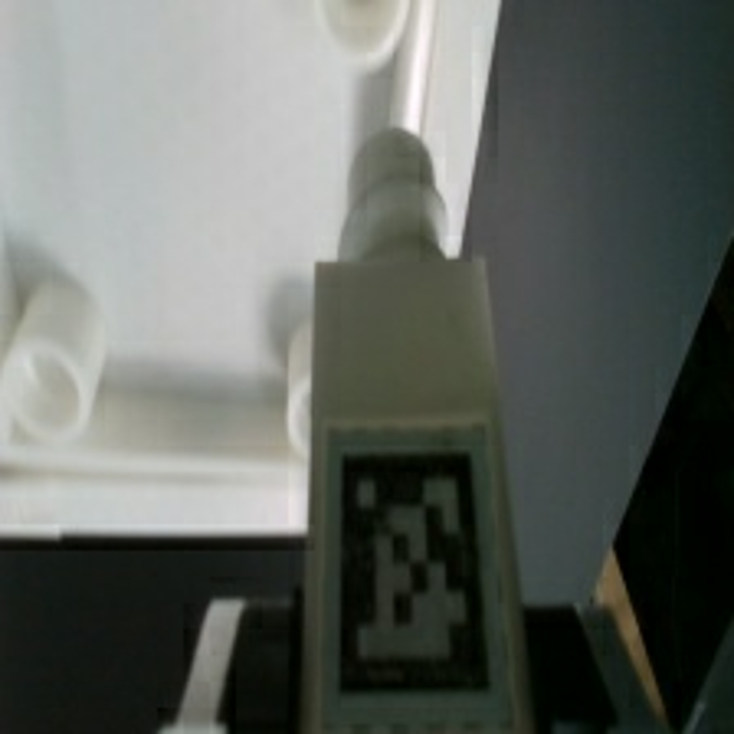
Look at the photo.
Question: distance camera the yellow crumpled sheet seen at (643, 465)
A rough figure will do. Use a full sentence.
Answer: I don't see any yellow crumpled sheet in this image.

Question: Is there a panel in view?
Answer: Yes.

Question: Distance of point (96, 339) from the lens? A rough figure will do. Tell me briefly.
Answer: I'd estimate 23 cm.

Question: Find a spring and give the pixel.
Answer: I can't spot any spring.

